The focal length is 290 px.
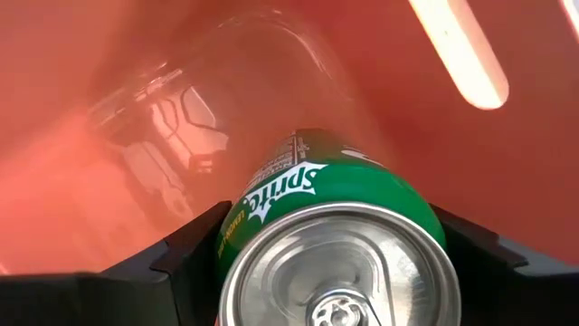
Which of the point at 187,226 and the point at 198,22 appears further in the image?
the point at 198,22

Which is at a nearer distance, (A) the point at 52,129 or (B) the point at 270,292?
(B) the point at 270,292

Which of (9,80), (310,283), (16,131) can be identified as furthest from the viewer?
(16,131)

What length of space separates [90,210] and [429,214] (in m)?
0.188

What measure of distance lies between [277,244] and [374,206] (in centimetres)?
2.3

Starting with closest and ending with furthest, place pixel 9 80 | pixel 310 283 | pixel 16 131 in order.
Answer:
pixel 310 283 < pixel 9 80 < pixel 16 131

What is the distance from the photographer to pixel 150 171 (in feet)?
0.581

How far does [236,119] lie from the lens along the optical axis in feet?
0.592

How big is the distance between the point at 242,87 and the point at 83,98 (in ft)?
0.296

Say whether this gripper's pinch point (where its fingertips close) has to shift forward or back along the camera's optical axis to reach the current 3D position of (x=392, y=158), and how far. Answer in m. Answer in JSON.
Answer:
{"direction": "forward", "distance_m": 0.077}

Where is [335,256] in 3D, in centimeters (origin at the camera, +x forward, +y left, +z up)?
(6.6, -0.9, -2.1)

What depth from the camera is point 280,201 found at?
0.069 meters

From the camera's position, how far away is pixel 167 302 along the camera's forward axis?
61mm

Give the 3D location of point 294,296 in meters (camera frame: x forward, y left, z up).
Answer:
(0.066, 0.000, -0.030)

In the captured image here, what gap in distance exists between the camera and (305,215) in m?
0.064

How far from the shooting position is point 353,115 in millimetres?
186

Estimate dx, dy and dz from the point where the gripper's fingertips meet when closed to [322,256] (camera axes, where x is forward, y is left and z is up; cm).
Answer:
(-4.4, 0.5, -0.2)

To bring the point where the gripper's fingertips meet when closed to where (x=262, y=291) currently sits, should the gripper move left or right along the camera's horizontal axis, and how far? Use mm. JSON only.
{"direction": "left", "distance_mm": 18}

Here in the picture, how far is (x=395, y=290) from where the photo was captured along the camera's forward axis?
68 millimetres

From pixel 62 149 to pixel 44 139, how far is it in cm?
1.1

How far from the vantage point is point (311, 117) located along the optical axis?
185 mm

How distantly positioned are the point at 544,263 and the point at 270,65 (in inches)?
6.19

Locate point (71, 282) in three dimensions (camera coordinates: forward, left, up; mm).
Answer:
(38, 29, -15)

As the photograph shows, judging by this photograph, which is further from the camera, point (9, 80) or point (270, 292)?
point (9, 80)

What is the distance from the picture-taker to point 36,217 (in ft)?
0.567

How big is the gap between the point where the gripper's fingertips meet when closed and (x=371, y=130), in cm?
9.4
